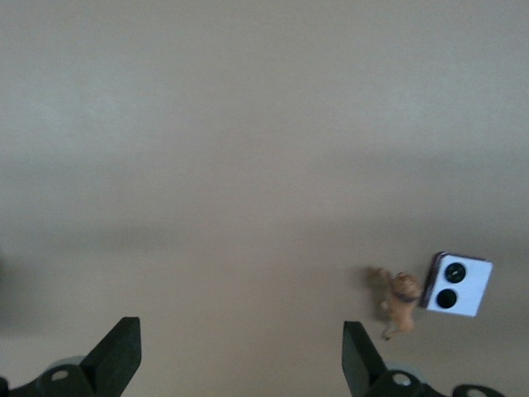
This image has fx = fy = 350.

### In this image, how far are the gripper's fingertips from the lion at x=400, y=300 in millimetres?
333 mm

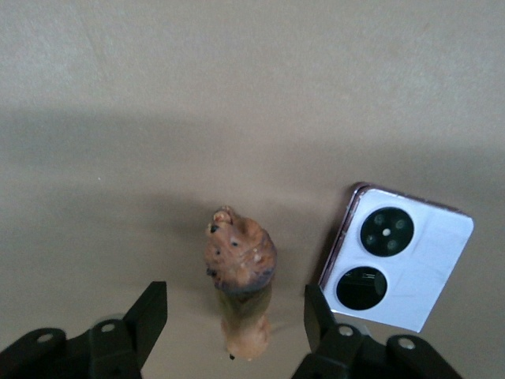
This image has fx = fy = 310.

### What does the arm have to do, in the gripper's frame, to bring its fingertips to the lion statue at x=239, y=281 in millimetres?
right: 4 mm, up: 26 mm, back: 28 mm

